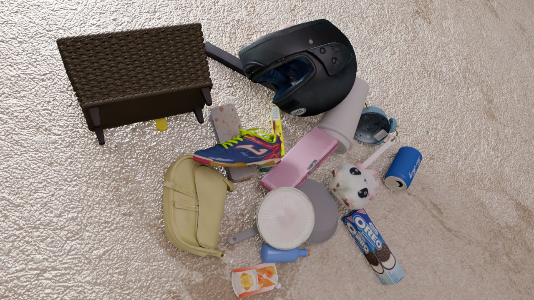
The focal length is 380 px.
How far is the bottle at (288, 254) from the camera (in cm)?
99.3
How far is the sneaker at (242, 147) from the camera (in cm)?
95.5
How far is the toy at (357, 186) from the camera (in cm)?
110.9
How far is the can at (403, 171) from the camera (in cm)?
123.3
